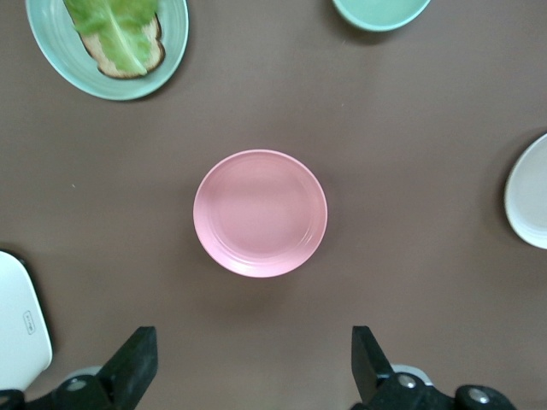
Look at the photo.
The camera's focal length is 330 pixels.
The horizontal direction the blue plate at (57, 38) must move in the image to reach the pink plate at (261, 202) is right.
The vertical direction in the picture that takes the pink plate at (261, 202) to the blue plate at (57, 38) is up.
